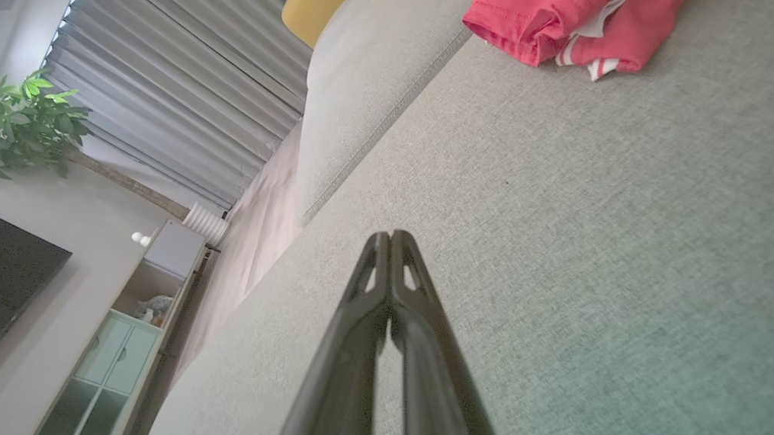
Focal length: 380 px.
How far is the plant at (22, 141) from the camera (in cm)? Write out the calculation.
Physical size ~ 75.6 cm
Edges: (0, 178), (53, 91)
Size in pixels = sqrt((53 - 0)**2 + (178 - 91)**2) = 102 px
Distance from the camera = focal length * physical size / size in pixels = 380 * 75.6 / 102 = 281.6 cm
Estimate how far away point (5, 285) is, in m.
2.07
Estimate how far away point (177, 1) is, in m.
3.16
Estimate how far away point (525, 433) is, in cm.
13.7
